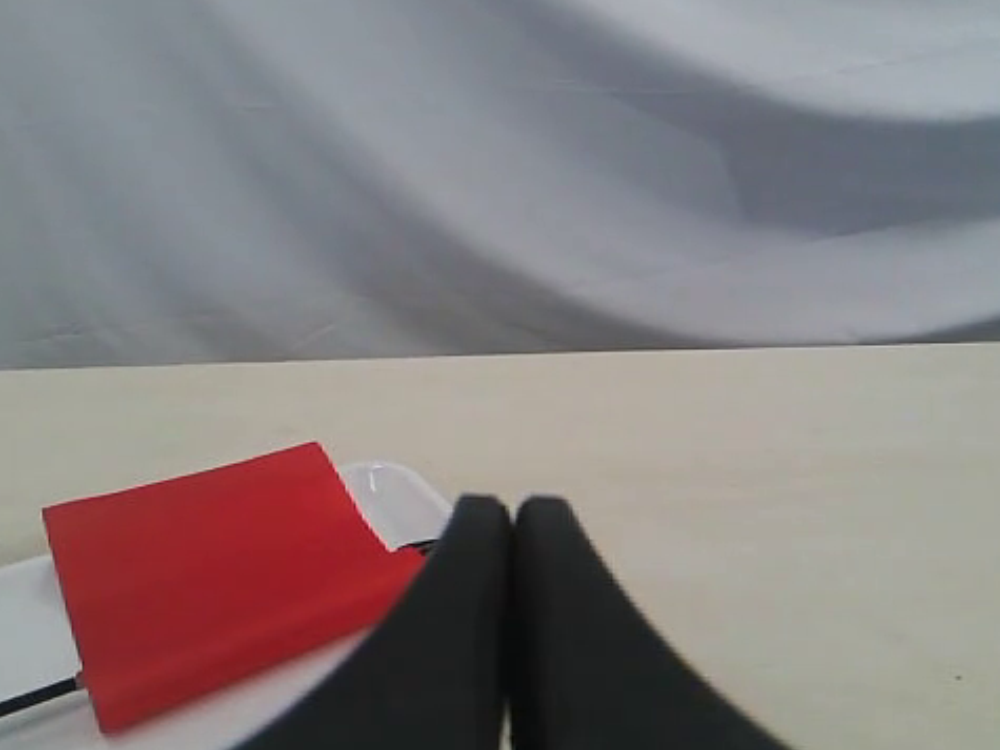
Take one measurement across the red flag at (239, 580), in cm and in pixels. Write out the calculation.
Physical span ≈ 13.5 cm
Endpoints: (70, 622), (383, 546)
Apparent span = sqrt((383 - 70)^2 + (622 - 546)^2) = 322 px
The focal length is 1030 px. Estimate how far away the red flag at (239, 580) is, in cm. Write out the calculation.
Distance from the camera = focal length * physical span / apparent span = 1030 * 13.5 / 322 = 43.2 cm
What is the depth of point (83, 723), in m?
0.40
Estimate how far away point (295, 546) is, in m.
0.48
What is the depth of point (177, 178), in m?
0.75
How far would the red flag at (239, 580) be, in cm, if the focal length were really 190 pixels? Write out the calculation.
Distance from the camera = focal length * physical span / apparent span = 190 * 13.5 / 322 = 8.0 cm
